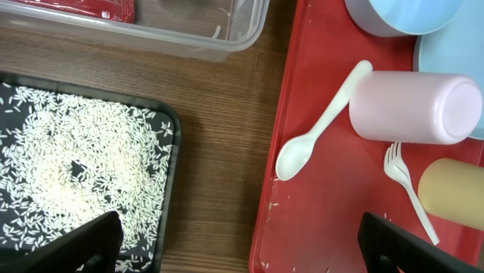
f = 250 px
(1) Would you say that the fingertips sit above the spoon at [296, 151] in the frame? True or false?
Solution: False.
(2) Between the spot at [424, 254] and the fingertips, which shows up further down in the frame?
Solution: The spot at [424, 254].
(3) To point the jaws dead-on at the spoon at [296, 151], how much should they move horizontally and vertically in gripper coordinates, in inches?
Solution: 2.3 in right, 2.2 in down.
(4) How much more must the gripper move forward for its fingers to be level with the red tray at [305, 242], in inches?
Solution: Around 5.1 in.
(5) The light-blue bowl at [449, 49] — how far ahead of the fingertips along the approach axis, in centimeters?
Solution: Around 23.3 cm.
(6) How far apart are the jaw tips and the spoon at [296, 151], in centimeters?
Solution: Around 17.8 cm.
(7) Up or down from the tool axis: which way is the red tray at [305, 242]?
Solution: Down.
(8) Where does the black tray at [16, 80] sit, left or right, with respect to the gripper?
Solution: Left.
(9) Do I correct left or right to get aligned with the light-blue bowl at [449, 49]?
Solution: Right.
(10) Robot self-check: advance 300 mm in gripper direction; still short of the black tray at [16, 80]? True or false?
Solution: False.
